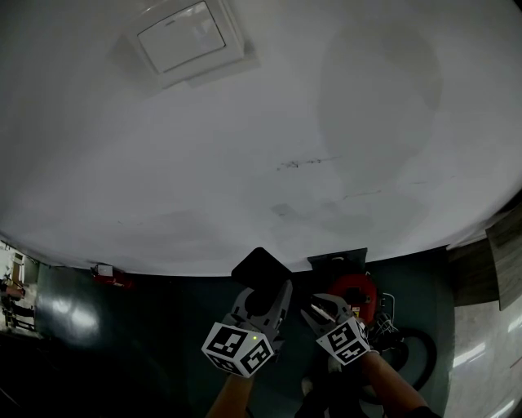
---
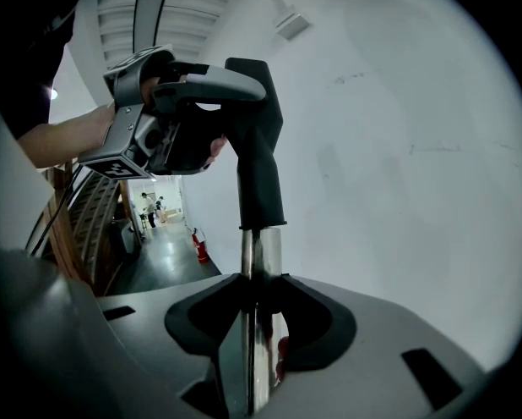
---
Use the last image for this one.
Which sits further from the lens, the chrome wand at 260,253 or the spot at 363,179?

The spot at 363,179.

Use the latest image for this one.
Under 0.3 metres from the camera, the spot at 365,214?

Yes.

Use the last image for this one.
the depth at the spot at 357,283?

0.218 metres.

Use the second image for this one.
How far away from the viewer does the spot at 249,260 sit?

0.100 metres.

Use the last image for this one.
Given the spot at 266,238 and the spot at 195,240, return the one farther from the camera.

The spot at 195,240.

